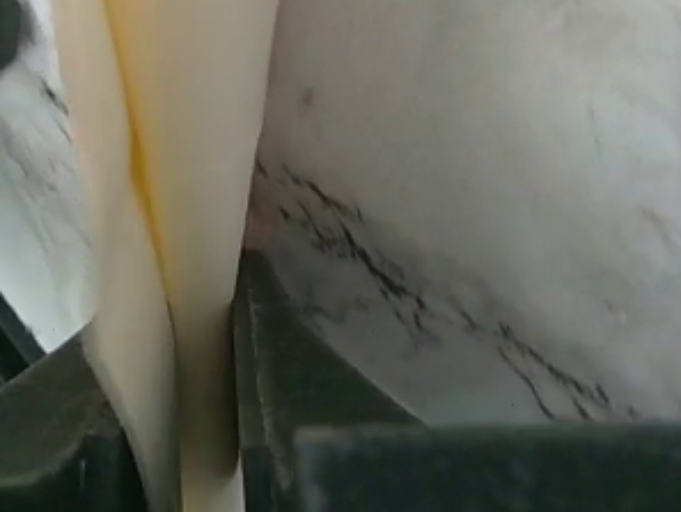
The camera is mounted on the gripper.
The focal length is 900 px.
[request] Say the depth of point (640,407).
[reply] about 4.7in
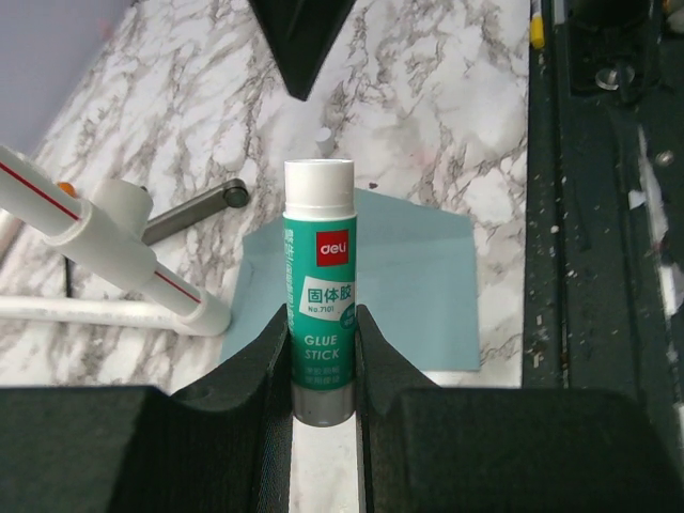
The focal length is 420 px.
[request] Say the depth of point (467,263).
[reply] about 13.5in
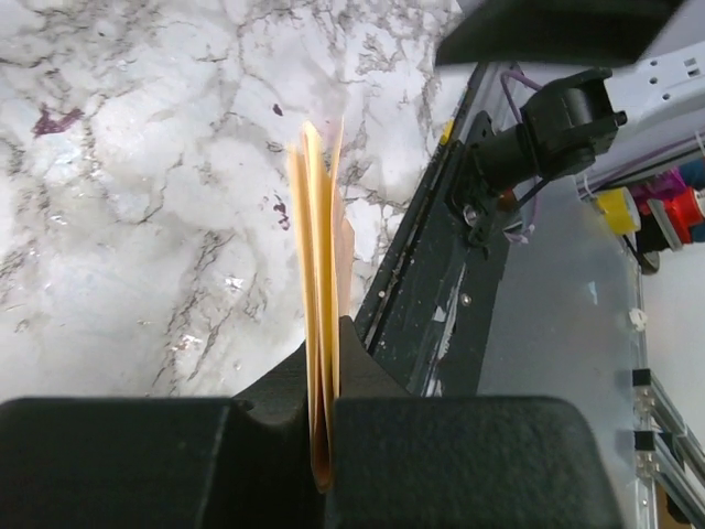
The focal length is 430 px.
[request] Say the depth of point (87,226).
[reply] about 8.3in
